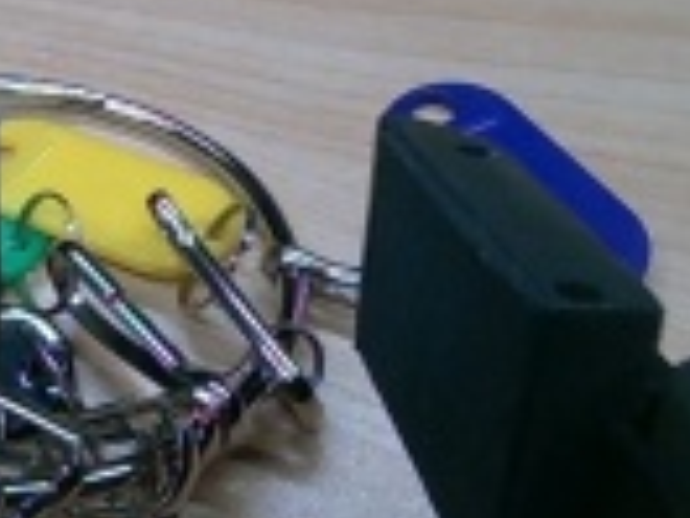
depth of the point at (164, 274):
0.161 metres
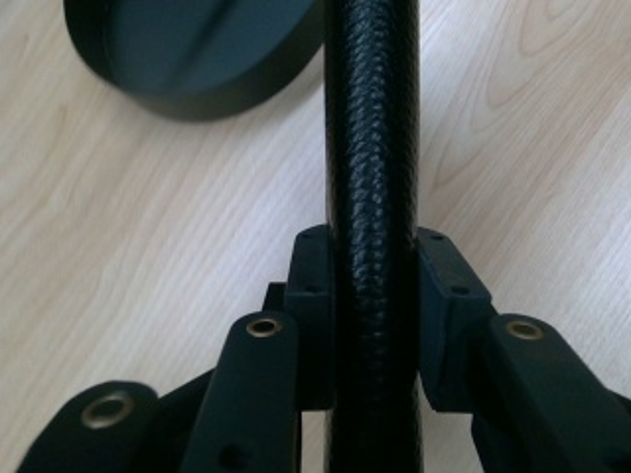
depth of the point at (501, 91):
0.201 metres
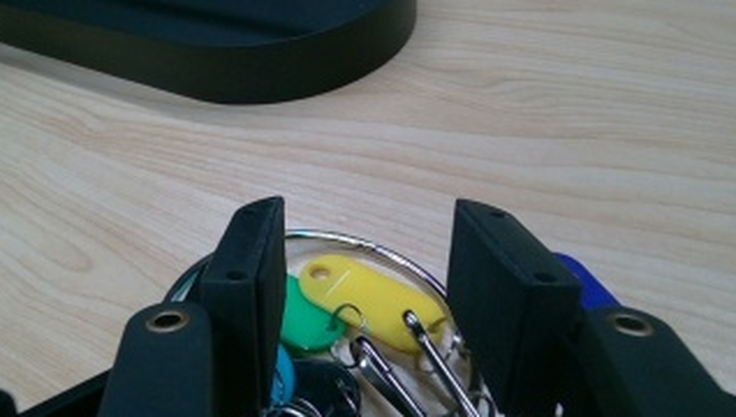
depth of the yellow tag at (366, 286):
0.155 metres
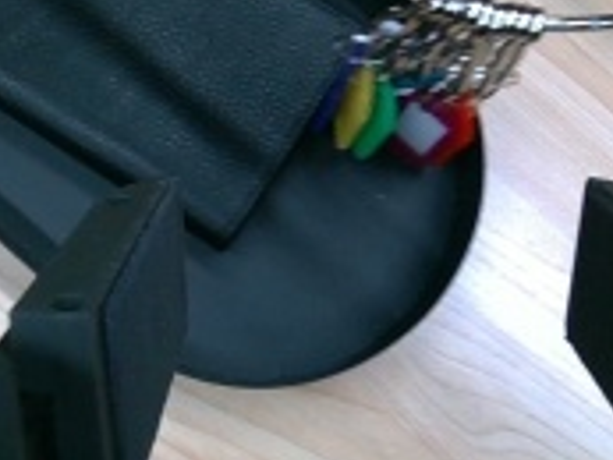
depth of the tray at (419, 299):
0.281 metres
